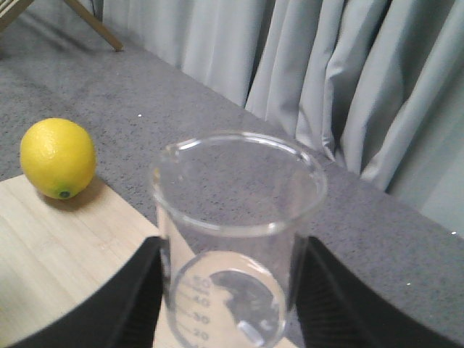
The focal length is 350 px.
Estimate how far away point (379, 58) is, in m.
0.46
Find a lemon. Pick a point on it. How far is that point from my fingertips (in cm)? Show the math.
Where the fingertips would meet: at (236, 262), depth ≈ 11.7 cm
Lemon: at (56, 151), depth ≈ 31.8 cm
Ahead = object depth - fingertip depth = 31.8 - 11.7 = 20.1 cm
Right of the fingertips ≈ -15.8 cm
Down from the fingertips ≈ -4.5 cm
Distance = √(ahead² + right² + down²) = √(20.1² + (-15.8)² + (-4.5)²) = 26.0 cm
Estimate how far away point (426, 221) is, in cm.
48.5
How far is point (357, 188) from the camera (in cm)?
51.5
